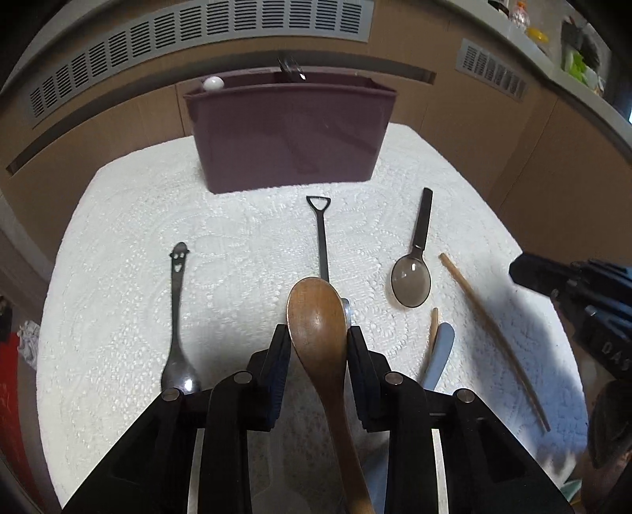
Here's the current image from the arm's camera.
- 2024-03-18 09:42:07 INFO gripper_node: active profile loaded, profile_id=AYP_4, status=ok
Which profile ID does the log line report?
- AYP_4
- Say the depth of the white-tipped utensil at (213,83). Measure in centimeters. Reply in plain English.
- The white-tipped utensil at (213,83) sits 16.6 cm from the camera.
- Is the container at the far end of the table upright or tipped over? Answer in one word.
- Upright
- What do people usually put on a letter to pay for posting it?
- A postage stamp
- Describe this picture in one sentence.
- A black gripper is over a table with a textured white cover, where several spoons, a thin stick and a maroon container are laid out.
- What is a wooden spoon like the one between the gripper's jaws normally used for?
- Stirring food while cooking
